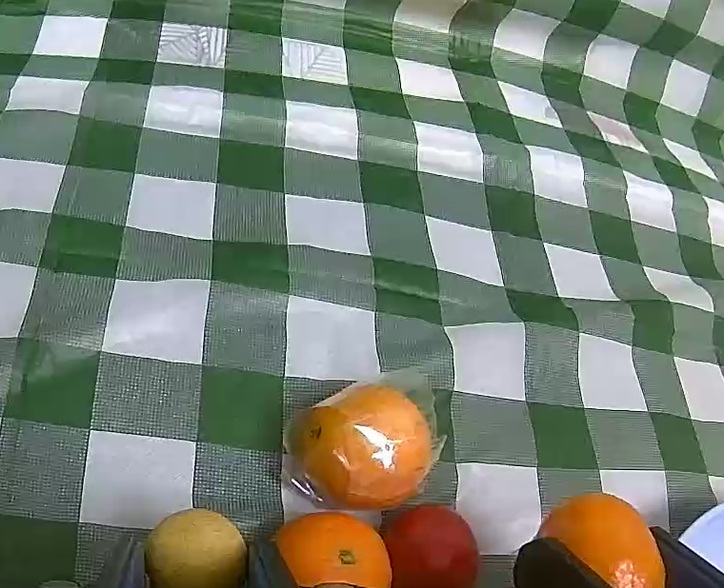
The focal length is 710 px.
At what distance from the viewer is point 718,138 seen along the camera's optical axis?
447mm

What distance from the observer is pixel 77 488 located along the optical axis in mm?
187

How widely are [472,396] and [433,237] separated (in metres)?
0.08

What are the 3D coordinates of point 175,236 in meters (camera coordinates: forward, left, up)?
(0.255, 0.068, 0.022)

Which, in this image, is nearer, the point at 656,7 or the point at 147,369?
the point at 147,369

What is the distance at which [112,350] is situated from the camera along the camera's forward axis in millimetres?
217

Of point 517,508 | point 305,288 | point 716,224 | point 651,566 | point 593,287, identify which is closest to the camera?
point 651,566

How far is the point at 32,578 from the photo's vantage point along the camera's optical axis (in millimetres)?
166

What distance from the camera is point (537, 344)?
276 mm

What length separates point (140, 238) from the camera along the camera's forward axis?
0.820 feet

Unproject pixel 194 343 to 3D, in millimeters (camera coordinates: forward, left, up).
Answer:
(230, 55, -16)

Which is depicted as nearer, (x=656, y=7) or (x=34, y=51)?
(x=34, y=51)

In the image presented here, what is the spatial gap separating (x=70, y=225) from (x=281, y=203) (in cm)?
8.5

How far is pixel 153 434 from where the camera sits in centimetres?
20.7

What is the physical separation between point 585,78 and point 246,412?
0.31 metres

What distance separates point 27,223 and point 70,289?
0.04m

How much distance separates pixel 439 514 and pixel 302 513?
0.04m

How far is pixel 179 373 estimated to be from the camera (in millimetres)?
222

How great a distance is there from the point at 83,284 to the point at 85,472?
0.07 metres

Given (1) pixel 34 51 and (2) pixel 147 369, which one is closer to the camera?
(2) pixel 147 369

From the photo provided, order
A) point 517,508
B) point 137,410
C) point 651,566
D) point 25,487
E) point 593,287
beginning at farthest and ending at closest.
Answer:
1. point 593,287
2. point 517,508
3. point 137,410
4. point 25,487
5. point 651,566

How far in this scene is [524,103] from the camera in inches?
15.05

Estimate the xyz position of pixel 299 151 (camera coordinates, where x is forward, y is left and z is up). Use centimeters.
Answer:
(30.5, 2.6, 6.2)
